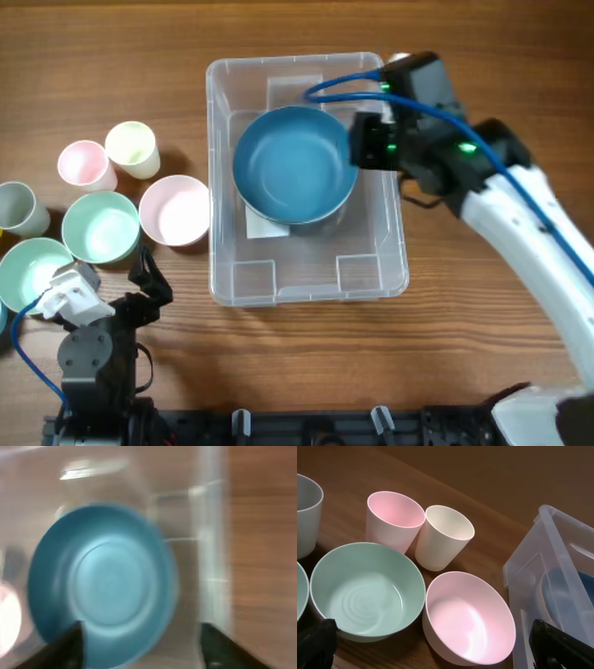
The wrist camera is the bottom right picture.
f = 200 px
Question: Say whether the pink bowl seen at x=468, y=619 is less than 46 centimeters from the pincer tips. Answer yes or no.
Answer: yes

